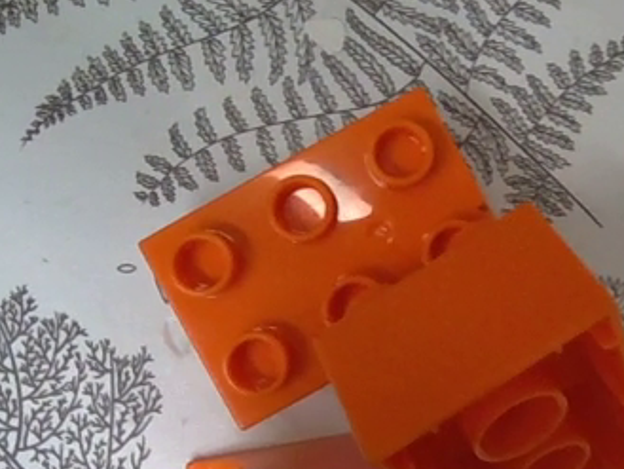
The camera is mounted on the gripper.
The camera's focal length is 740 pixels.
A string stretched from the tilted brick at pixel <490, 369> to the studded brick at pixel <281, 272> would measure 39 mm.
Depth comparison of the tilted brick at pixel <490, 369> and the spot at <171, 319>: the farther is the spot at <171, 319>.
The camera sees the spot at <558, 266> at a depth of 82 mm.
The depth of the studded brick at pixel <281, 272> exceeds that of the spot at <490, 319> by 26 mm.
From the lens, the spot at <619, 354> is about 84 mm away.
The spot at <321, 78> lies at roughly 129 mm from the camera.
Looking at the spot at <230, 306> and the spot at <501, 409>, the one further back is the spot at <230, 306>.
